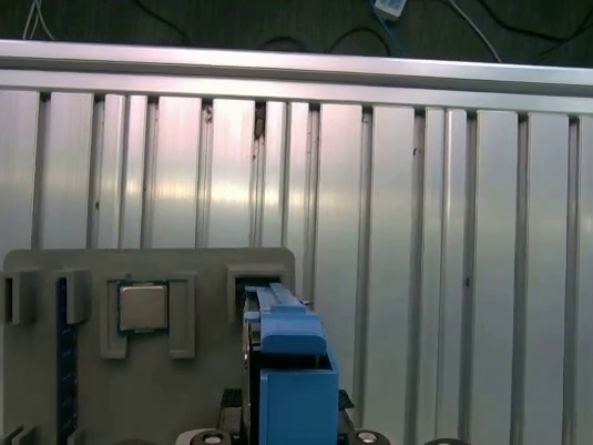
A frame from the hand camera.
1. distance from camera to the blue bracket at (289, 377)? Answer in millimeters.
115 millimeters.
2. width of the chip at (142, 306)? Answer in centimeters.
roughly 3.2 centimeters
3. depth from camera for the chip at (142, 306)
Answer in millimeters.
Roughly 303 millimeters from the viewpoint.
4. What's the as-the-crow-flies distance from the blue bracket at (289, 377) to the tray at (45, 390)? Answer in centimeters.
The distance is about 25.9 centimeters.
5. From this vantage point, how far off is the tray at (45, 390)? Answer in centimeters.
About 30.9 centimeters.
